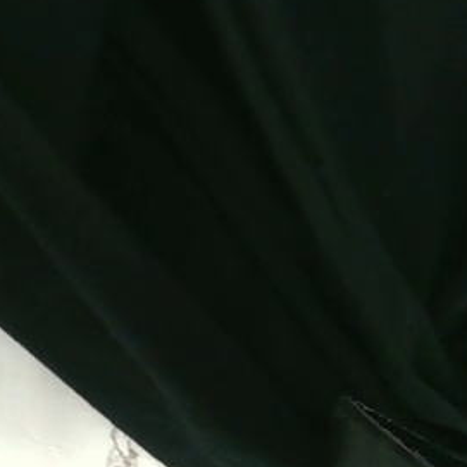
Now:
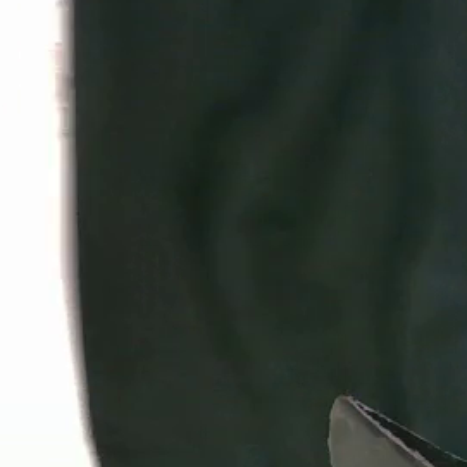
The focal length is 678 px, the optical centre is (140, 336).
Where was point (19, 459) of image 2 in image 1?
out of view
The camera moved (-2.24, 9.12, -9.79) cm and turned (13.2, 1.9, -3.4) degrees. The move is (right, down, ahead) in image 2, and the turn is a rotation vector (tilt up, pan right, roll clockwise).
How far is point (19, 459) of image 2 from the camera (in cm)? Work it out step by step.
Match in image 1: out of view, so can't triangulate
Depth by eye: about 27.5 cm
